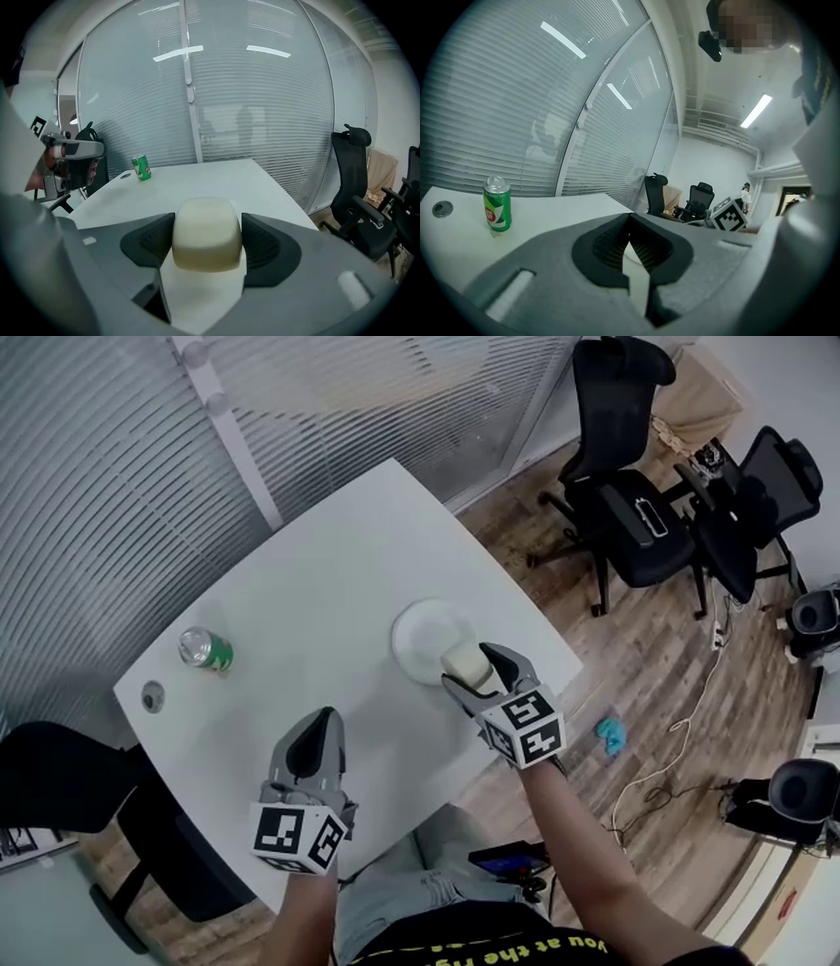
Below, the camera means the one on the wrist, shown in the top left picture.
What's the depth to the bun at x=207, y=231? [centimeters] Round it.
7
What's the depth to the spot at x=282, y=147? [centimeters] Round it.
53
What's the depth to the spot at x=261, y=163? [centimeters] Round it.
57
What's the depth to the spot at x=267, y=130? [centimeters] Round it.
49
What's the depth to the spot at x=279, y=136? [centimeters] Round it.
50
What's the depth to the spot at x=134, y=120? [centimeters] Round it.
50
